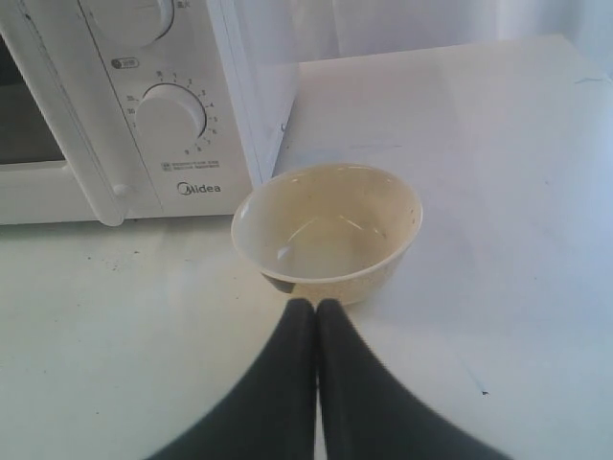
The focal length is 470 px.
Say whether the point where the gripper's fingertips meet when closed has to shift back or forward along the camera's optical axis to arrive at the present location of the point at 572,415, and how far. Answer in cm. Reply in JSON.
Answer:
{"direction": "forward", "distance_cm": 11.9}

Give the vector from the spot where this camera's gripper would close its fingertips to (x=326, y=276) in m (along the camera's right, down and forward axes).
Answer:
(0.013, 0.014, 0.219)

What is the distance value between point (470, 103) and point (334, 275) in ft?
1.00

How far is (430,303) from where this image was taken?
1.015 feet

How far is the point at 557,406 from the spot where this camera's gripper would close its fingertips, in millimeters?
190

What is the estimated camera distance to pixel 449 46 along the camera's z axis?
0.69m

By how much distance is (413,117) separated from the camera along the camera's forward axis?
52.3 cm

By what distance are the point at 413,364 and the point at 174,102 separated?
224 millimetres

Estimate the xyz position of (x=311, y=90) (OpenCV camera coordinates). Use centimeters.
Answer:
(0.8, -15.7, 62.1)

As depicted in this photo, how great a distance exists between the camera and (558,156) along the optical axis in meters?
0.43

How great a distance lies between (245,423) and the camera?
0.214ft

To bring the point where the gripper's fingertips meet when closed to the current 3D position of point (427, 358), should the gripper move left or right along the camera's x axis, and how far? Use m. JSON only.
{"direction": "right", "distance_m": 0.070}

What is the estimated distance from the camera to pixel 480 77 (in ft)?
1.93

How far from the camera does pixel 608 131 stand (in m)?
0.45

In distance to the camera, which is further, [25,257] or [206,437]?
[25,257]

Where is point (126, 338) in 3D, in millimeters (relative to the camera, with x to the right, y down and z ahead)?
(-119, 86, 318)

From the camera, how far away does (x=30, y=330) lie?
335mm

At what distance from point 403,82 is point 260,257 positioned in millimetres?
364

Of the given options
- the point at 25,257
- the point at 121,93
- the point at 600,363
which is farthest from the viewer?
the point at 25,257

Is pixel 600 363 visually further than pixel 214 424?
Yes

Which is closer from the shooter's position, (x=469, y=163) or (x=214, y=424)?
(x=214, y=424)

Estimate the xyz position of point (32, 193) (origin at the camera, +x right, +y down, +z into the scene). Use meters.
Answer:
(-0.226, -0.014, 0.393)

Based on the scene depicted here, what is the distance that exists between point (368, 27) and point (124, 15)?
0.51 m

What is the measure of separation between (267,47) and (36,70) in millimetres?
213

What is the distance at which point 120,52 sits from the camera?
0.31 m

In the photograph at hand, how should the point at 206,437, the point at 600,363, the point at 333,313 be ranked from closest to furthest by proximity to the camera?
the point at 206,437 < the point at 333,313 < the point at 600,363

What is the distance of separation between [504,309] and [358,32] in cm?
54.6
